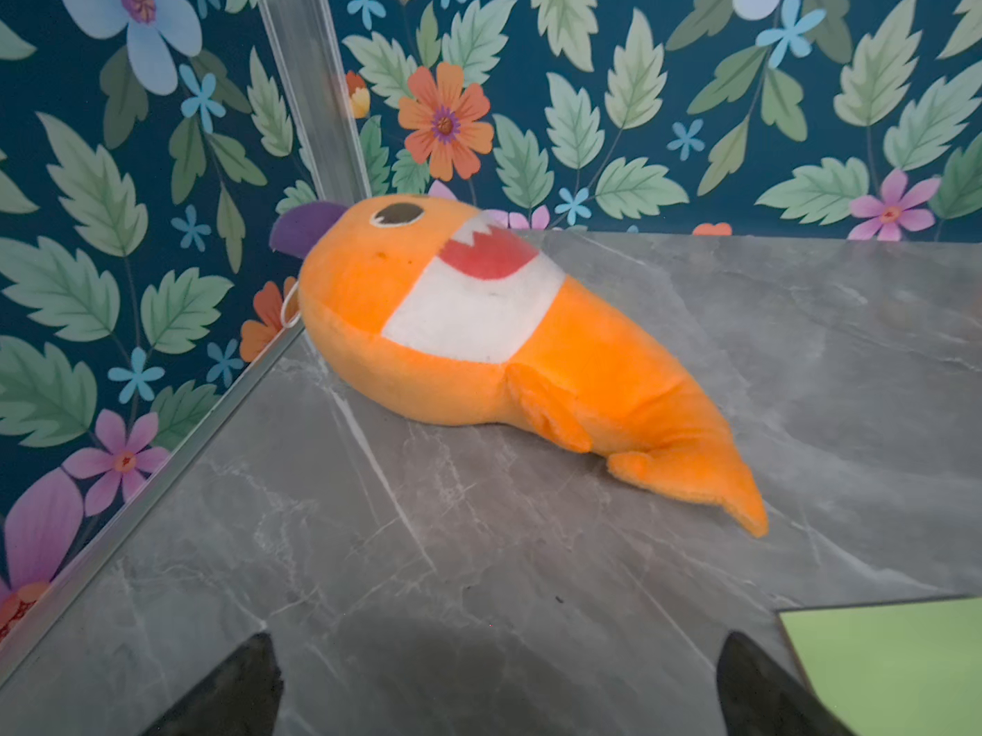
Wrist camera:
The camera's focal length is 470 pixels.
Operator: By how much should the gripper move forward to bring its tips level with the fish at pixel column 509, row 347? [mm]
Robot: Looks like 122 millimetres.
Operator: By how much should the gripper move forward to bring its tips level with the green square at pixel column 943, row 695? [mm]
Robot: Looks like 29 millimetres.
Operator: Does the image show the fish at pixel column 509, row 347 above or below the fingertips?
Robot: In the image, the fish at pixel column 509, row 347 is above the fingertips.
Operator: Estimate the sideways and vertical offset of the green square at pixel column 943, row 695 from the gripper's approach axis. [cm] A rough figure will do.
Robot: Move the gripper 14 centimetres right and 6 centimetres down.
